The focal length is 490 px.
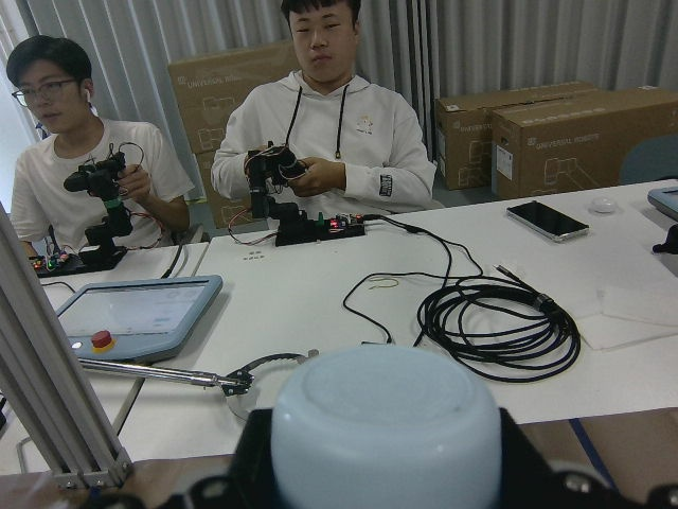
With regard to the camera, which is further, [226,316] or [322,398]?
[226,316]

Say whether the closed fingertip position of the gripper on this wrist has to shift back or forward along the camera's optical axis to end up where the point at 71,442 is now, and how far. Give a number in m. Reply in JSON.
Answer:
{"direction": "forward", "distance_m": 0.292}

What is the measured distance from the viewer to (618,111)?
7.905ft

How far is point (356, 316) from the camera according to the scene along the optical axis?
810 millimetres

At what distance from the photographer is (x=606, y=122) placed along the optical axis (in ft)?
7.963

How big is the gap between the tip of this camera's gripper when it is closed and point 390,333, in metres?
0.607

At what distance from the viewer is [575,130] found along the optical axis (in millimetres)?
2428

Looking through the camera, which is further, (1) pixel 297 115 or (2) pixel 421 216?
(1) pixel 297 115

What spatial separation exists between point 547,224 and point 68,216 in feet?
4.109

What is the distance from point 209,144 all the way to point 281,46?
0.665 metres

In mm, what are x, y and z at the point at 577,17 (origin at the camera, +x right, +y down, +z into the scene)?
(1427, -1429, 2958)

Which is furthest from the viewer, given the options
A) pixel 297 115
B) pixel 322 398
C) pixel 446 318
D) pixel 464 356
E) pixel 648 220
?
pixel 297 115

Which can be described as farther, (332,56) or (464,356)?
(332,56)

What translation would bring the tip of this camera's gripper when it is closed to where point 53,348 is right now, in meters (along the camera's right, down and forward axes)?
(-0.251, 0.020, 0.249)

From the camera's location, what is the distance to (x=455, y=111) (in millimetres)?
2788

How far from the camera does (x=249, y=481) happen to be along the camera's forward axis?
0.115 metres

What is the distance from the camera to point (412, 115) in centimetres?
140.6

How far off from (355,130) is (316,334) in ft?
2.398

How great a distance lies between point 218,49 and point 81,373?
2908mm

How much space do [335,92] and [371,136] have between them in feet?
0.510

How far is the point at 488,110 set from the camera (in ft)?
9.077

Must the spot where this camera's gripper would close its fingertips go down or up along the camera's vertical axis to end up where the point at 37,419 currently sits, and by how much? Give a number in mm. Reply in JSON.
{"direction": "down", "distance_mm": 91}

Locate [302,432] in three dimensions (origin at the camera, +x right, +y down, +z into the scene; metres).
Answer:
(-0.009, 0.041, 0.113)

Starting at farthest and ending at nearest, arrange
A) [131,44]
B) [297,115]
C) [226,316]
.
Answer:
1. [131,44]
2. [297,115]
3. [226,316]

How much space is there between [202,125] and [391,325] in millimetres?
2267

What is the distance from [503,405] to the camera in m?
0.611

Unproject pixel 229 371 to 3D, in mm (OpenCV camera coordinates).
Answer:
(-166, 173, 730)
